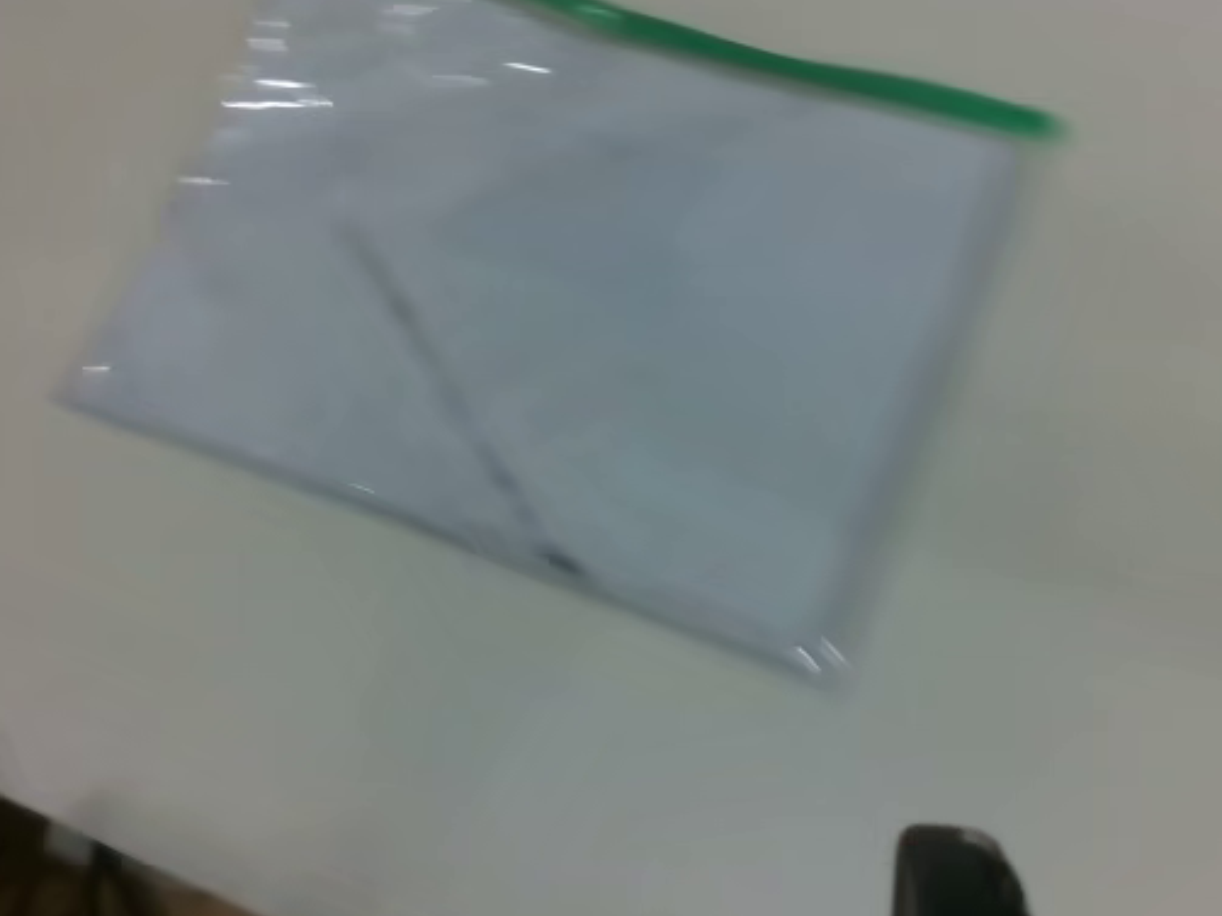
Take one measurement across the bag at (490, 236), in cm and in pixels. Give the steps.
Real span: about 30.2 cm
Endpoints: (213, 134), (933, 399)
Apparent span = sqrt((933 - 213)^2 + (399 - 134)^2) = 767 px
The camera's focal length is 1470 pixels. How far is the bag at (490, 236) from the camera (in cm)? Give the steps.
Depth = focal length * real span / apparent span = 1470 * 30.2 / 767 = 57.9 cm
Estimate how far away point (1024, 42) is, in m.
0.562
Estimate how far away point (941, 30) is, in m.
0.570
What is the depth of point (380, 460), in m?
0.533
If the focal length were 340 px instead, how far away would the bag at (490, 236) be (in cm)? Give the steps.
Depth = focal length * real span / apparent span = 340 * 30.2 / 767 = 13.4 cm
